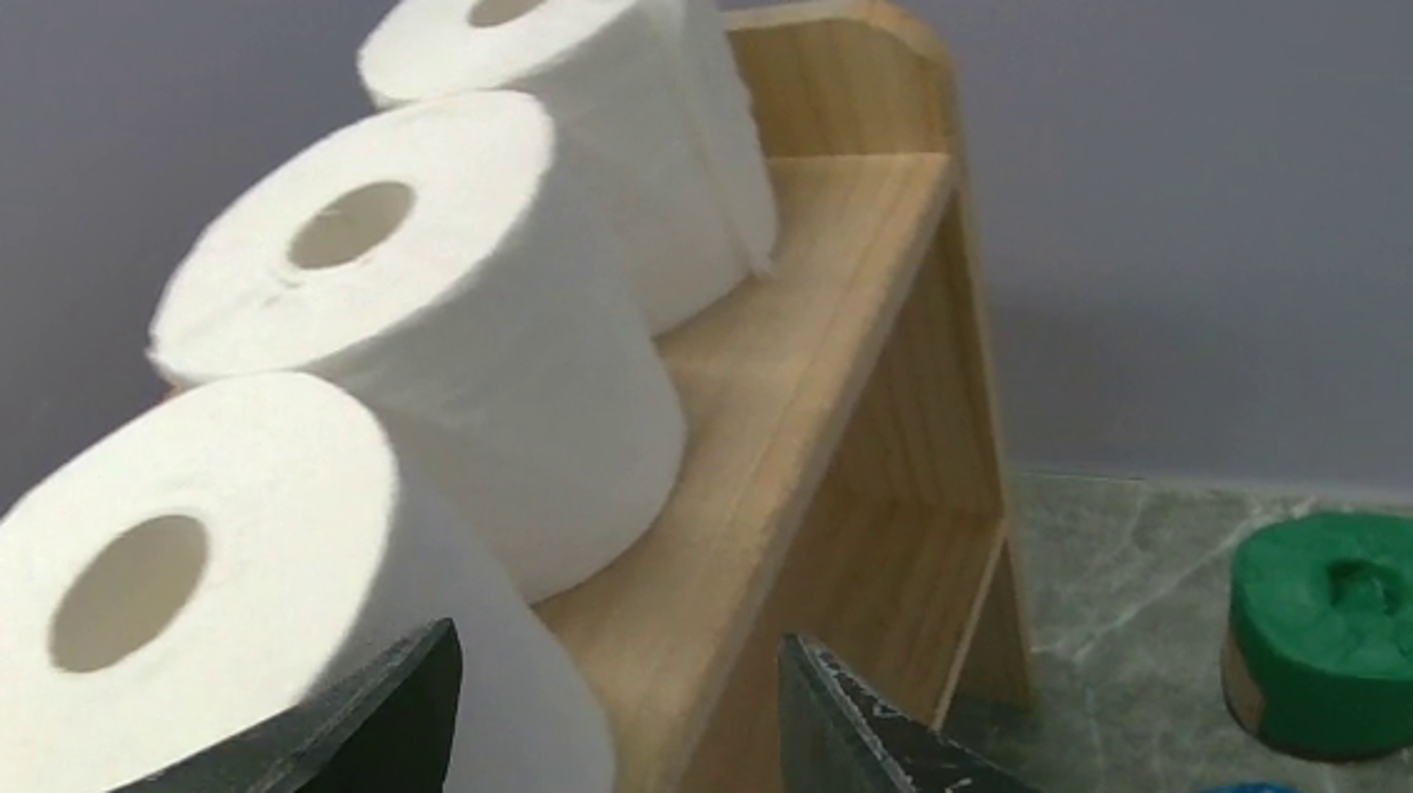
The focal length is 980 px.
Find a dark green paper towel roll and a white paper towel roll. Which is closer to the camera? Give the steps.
Dark green paper towel roll: at (1344, 599), depth ≈ 52.0 cm
White paper towel roll: at (238, 549), depth ≈ 17.2 cm
Comparison: 17.2 < 52.0
Closer to the camera: white paper towel roll
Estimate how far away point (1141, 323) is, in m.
0.63
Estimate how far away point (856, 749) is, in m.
0.10
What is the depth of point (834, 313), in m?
0.31
